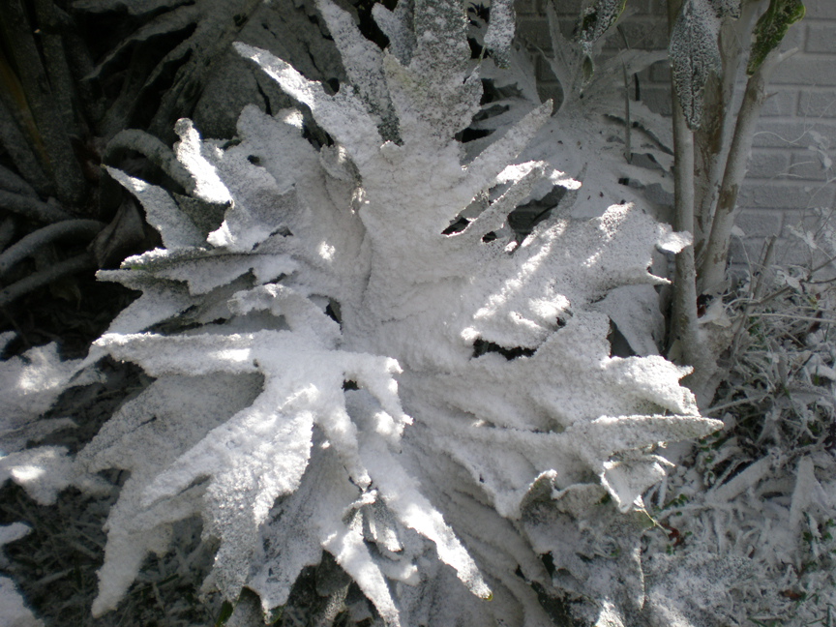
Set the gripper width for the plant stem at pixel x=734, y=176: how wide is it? 3.3 centimetres
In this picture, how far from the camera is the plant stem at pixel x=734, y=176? 107.1 centimetres
